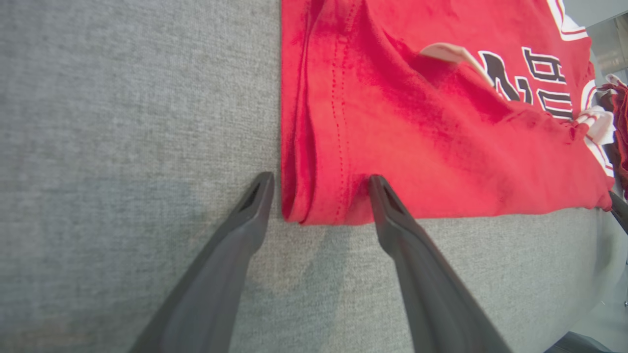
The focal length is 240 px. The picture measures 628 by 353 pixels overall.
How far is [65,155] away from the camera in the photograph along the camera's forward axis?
0.07 metres

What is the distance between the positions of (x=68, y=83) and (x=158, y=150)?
3.2cm

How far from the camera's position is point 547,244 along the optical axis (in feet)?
0.66

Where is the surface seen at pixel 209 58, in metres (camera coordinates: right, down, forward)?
(-0.039, -0.040, 0.088)

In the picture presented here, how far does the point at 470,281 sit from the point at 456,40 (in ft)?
0.51

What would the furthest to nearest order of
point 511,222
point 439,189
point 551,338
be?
point 551,338 > point 511,222 > point 439,189

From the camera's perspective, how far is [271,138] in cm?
9.7

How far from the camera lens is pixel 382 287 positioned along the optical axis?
116mm

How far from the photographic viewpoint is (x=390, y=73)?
115 mm

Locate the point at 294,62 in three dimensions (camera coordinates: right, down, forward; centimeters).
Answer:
(-0.8, -4.4, 10.1)

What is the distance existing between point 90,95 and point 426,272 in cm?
11.2

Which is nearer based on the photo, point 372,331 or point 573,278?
point 372,331

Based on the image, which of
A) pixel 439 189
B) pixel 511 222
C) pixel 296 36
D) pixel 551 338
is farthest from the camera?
pixel 551 338

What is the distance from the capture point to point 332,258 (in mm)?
105

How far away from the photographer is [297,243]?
98 mm

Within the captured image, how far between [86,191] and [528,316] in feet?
0.97

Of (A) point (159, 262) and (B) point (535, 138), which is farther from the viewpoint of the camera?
(B) point (535, 138)

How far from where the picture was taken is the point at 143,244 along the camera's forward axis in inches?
2.96

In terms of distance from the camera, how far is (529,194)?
0.529ft

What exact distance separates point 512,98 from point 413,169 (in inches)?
4.88

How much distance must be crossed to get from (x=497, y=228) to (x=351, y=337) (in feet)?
0.42

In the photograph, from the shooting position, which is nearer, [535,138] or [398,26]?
[398,26]

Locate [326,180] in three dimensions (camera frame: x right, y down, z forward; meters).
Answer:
(0.005, 0.005, 0.094)
